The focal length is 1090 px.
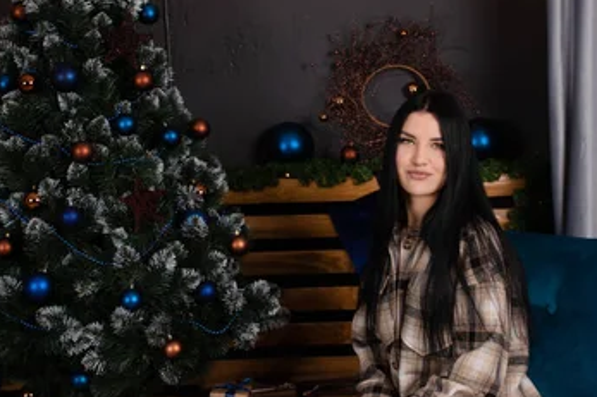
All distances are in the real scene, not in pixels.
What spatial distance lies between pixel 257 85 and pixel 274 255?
1045 mm

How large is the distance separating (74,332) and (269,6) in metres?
2.00

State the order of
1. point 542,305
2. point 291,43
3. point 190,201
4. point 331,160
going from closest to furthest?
point 542,305 → point 190,201 → point 331,160 → point 291,43

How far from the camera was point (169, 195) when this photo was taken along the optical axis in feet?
11.0

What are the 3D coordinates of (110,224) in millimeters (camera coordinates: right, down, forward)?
(-556, 77, 3252)

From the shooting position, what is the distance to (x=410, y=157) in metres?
2.68

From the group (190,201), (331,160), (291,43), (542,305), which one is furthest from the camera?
(291,43)

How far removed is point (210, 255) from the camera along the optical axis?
3342 millimetres

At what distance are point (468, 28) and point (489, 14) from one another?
0.34 ft

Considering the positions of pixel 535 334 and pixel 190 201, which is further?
pixel 190 201

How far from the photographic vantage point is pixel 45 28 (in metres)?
3.29

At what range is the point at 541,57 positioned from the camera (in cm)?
455

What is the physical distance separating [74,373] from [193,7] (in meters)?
1.98

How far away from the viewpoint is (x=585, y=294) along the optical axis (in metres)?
2.75

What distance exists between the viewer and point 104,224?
10.6ft

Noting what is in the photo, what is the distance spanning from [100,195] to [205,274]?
15.6 inches

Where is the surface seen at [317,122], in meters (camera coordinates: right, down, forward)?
(0.08, -0.32, 4.68)

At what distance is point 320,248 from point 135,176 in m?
0.91

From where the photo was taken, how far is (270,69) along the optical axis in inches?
186

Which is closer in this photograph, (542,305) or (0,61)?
(542,305)

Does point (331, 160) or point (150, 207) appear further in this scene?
point (331, 160)

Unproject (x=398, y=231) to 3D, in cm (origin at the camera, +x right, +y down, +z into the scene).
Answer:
(25, 8, 276)

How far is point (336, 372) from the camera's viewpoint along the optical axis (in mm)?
3966
